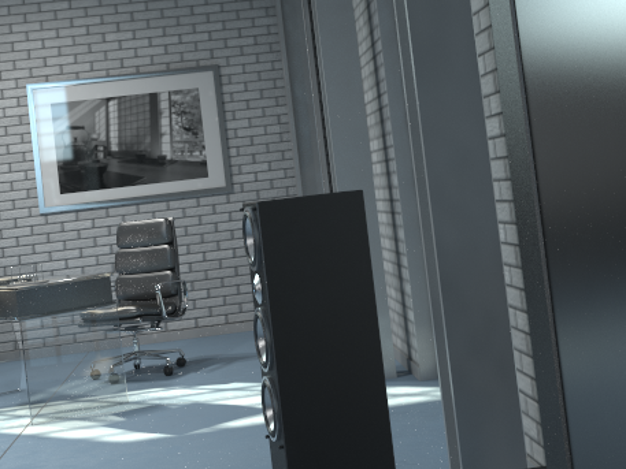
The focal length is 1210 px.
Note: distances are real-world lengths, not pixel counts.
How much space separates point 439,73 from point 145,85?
238 inches

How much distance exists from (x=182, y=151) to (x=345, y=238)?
6.96m

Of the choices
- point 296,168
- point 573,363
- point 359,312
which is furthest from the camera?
point 296,168

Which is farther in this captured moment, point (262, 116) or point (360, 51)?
point (262, 116)

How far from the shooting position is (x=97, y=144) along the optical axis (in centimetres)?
946

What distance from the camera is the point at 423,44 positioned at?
3700 mm

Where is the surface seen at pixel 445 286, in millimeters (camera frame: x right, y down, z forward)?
(406, 157, 3729)

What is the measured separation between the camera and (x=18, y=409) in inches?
277

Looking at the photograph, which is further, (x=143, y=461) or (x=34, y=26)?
(x=34, y=26)

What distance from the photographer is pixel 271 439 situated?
2728 millimetres

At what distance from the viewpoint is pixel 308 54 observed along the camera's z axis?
9364 mm

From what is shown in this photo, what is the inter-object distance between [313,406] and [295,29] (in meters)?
6.98

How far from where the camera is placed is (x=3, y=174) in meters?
9.43

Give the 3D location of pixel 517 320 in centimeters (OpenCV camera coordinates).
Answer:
(68, 29, 408)

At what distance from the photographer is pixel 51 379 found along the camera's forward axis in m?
6.52

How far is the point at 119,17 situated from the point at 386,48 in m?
3.76

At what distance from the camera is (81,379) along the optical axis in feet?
21.8

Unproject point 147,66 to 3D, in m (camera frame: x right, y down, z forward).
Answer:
(-1.30, -1.32, 9.49)

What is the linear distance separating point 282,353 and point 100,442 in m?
3.32

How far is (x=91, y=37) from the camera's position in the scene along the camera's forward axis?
9.45 m

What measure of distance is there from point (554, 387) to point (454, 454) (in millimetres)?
2930

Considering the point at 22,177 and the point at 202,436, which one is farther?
the point at 22,177

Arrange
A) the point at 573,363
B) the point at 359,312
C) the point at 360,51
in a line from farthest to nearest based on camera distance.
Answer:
the point at 360,51 → the point at 359,312 → the point at 573,363
